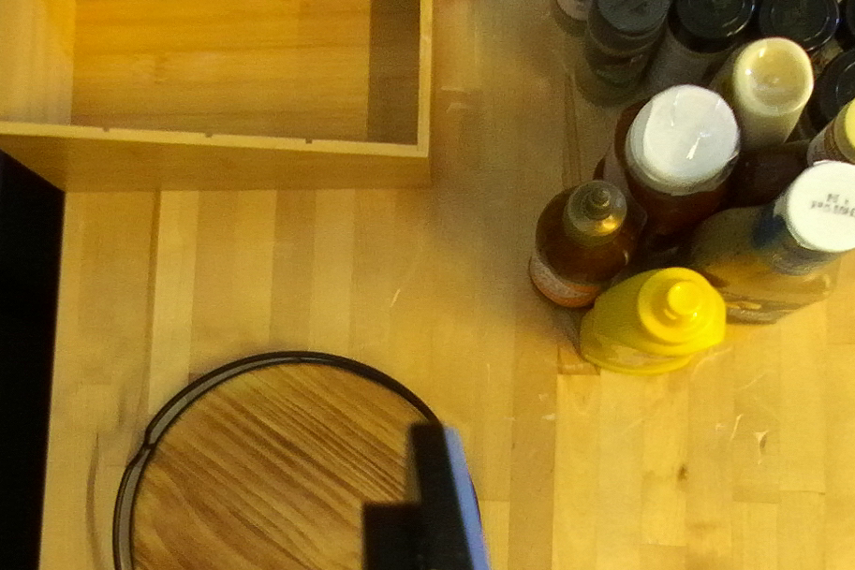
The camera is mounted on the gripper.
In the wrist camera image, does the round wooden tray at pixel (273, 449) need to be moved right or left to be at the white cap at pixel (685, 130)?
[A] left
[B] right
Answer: [B] right
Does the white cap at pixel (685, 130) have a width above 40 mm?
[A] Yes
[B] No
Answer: [A] Yes
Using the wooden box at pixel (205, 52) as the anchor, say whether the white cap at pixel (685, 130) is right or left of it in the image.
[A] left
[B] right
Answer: [B] right
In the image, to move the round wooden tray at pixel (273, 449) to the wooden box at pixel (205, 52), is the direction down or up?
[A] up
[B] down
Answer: [A] up
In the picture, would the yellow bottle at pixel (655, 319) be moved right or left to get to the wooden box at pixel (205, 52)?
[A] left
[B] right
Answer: [A] left
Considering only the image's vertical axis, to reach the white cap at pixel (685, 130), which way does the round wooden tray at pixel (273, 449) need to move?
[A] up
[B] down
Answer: [A] up
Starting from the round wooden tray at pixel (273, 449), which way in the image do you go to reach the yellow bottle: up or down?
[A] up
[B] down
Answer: [A] up
